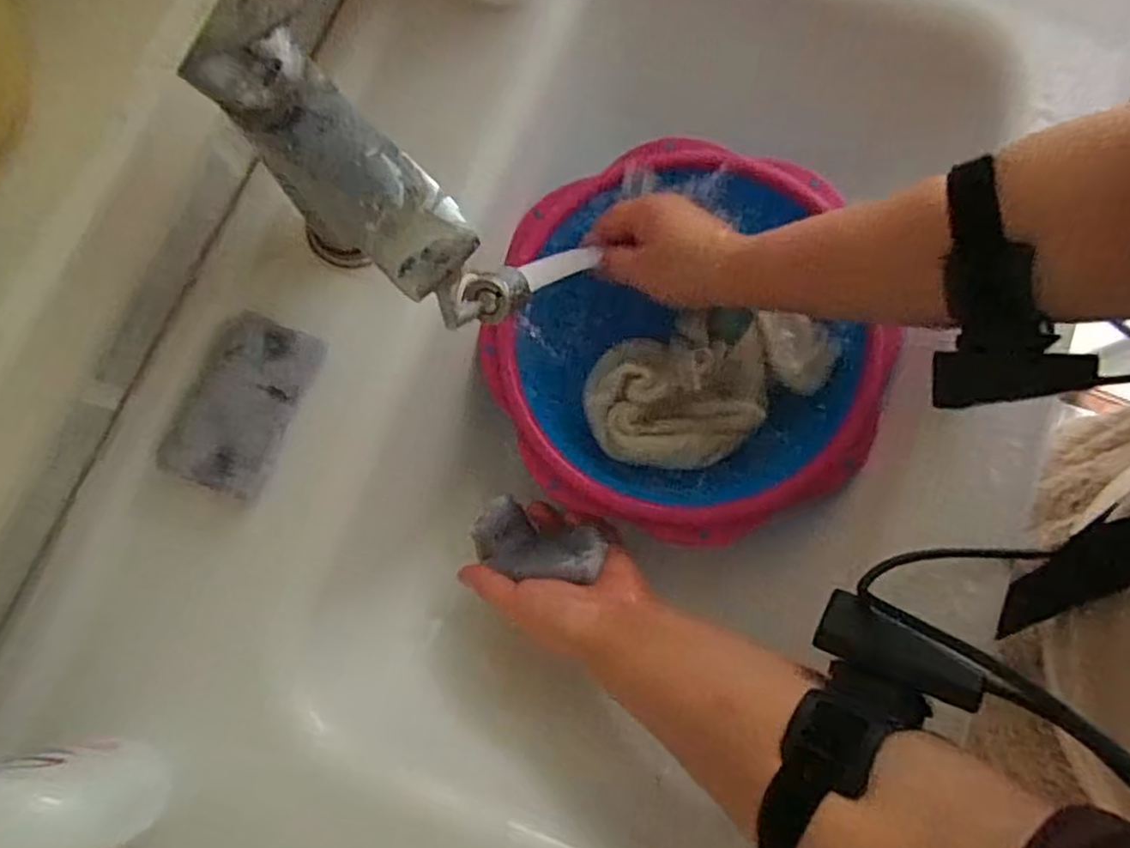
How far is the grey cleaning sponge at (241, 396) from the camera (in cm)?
38.2
